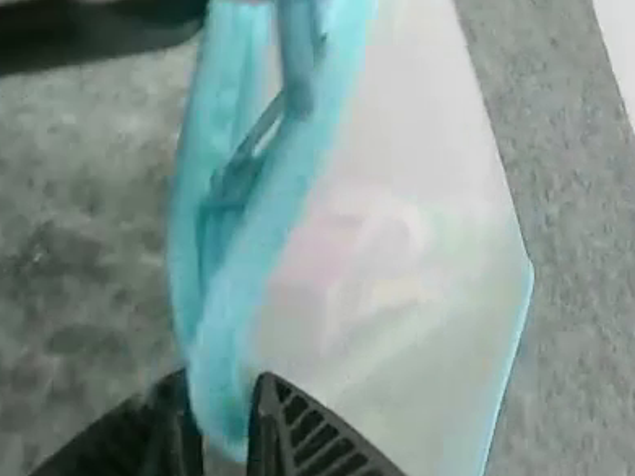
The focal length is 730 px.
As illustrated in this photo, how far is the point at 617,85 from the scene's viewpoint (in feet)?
1.402

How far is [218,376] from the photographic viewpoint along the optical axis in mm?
125

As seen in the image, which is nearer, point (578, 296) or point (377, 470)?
point (377, 470)

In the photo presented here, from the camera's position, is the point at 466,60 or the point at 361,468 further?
the point at 466,60

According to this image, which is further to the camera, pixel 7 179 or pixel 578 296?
pixel 578 296

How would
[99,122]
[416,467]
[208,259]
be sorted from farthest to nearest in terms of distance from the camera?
[416,467] → [99,122] → [208,259]

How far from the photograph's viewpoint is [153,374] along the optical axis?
216 millimetres

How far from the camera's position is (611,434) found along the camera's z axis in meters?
0.344

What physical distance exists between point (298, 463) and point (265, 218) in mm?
40

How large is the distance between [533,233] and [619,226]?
0.237 ft

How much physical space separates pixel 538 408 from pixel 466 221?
0.086 meters

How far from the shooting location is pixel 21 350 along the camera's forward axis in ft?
0.637

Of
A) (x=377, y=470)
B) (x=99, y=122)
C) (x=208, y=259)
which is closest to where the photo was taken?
(x=377, y=470)

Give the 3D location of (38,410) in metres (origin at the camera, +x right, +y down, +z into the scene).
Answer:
(-0.076, 0.047, 0.193)

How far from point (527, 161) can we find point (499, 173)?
0.077 ft

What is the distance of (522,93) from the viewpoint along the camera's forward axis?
370 mm

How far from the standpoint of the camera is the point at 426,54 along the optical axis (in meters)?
0.330

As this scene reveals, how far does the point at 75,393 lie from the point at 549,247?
23.6 cm

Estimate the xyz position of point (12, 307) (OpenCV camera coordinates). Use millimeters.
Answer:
(-83, 19, 195)

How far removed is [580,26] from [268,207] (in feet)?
1.155

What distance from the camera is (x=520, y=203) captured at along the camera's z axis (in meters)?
0.346

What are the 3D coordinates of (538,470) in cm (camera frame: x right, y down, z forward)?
(9.2, 9.7, 30.8)

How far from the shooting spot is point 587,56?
0.415m
